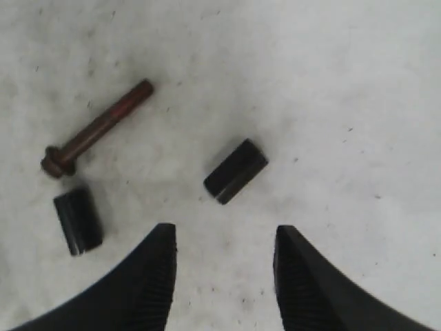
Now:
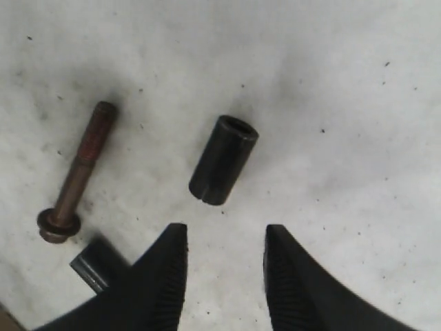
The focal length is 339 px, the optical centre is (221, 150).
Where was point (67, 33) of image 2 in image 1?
[143, 22]
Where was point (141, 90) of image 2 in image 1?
[180, 83]
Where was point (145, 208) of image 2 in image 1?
[138, 176]
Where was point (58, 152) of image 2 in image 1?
[88, 104]
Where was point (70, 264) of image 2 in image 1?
[54, 198]
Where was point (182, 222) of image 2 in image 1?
[165, 198]
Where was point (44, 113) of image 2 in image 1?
[92, 70]
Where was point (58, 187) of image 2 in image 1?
[71, 133]
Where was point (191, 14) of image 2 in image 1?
[241, 47]
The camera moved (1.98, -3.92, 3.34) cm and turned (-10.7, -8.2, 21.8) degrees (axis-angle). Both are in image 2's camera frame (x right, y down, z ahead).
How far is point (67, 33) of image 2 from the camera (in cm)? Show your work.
Same point in image 1: (143, 22)
Lens distortion: small
With the camera's turn undone = (143, 22) rotated by (10.7, 8.2, -21.8) degrees = (132, -17)
Disparity in x = 132 − 67 = 65 px
Pixels from centre = 132 − 221 = -89 px
Depth = (focal length × move right − pixels from centre × move ahead) / disparity = (339 × 1.98 − (-89) × 3.34) / 65 = (671.22 − (-297.26)) / 65 = 968.48 / 65 = 14.9 cm
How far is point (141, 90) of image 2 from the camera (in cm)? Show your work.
Same point in image 1: (180, 83)
Lens distortion: small
With the camera's turn undone = (180, 83) rotated by (10.7, 8.2, -21.8) degrees = (192, 29)
Disparity in y = 29 − 90 = -61 px
Pixels from centre = 29 − 150 = -121 px
Depth = (focal length × move down − pixels from centre × move ahead) / disparity = (339 × (-3.92) − (-121) × 3.34) / (-61) = (-1328.88 − (-404.14)) / (-61) = -924.74 / (-61) = 15.2 cm
